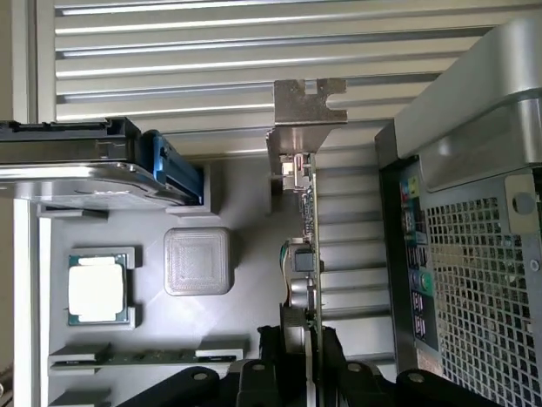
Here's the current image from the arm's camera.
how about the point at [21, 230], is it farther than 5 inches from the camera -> Yes.
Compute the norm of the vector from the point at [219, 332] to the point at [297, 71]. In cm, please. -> About 23.4 centimeters.
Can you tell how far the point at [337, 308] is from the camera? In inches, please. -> About 11.3 inches.
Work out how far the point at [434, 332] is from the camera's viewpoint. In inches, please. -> About 9.2 inches.
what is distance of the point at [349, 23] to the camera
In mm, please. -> About 312 millimeters.
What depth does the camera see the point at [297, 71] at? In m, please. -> About 0.306 meters.
